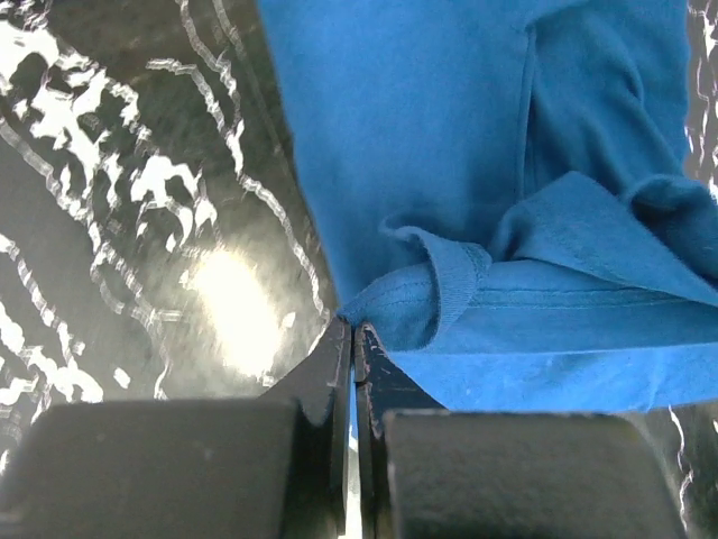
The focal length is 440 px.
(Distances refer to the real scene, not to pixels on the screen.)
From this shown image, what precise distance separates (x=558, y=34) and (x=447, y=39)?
0.052 m

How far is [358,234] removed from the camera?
21.6 centimetres

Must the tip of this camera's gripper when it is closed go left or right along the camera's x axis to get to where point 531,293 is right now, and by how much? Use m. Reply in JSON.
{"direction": "right", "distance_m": 0.068}

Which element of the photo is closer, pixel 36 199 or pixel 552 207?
pixel 552 207

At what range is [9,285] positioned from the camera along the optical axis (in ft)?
0.758

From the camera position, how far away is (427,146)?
0.209 meters

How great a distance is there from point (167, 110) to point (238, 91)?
0.119 ft

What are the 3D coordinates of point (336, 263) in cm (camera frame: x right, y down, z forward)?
(-1.3, -0.5, 22.7)

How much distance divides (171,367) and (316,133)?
155 mm

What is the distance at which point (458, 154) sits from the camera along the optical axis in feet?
0.688

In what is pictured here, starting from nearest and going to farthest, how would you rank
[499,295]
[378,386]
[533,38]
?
[378,386], [499,295], [533,38]

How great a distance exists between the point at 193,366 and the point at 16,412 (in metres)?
0.107

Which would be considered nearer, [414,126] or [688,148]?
[414,126]

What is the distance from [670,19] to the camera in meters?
0.209

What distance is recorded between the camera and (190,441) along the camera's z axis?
32 millimetres

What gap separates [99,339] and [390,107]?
0.201 metres

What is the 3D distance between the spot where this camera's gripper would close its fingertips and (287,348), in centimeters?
11.2

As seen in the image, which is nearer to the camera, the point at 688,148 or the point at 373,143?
the point at 373,143

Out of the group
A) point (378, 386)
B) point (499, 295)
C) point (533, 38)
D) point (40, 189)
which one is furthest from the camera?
point (40, 189)

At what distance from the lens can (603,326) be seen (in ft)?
0.547

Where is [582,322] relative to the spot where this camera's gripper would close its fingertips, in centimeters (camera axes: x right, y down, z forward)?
(8.7, 0.0, 1.8)

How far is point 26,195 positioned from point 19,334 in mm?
77

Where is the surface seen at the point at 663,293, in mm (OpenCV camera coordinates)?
(117, 8, 168)

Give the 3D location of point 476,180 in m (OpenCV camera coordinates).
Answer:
(0.056, -0.045, 0.212)

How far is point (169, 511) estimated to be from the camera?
0.029 m

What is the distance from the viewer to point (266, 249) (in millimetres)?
235

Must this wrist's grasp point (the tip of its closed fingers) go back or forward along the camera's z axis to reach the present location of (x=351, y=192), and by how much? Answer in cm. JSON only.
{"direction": "forward", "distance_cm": 6.6}
